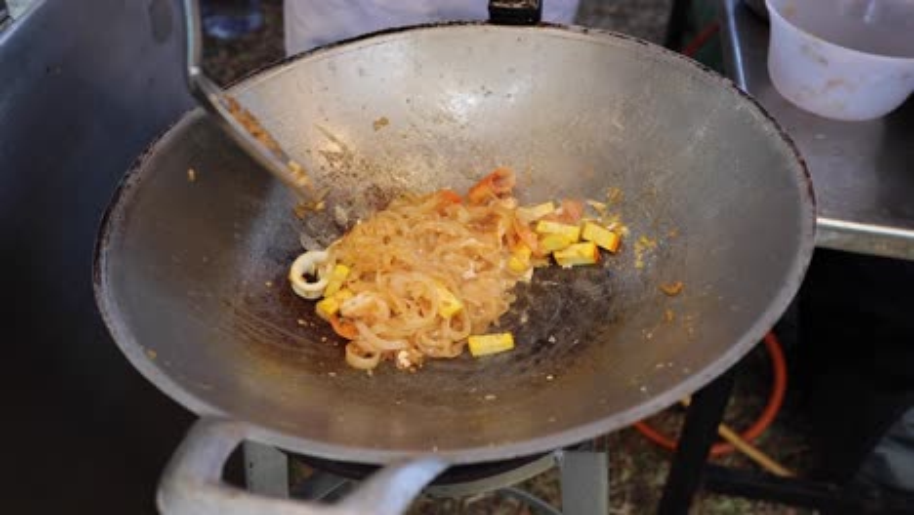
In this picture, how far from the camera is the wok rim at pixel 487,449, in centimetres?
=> about 78cm
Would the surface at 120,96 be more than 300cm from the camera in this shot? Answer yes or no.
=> no
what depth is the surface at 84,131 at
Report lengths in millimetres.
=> about 1079mm
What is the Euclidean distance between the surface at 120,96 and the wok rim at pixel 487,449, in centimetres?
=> about 52cm
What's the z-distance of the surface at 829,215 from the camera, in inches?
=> about 39in
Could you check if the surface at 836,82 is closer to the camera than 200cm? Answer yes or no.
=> yes
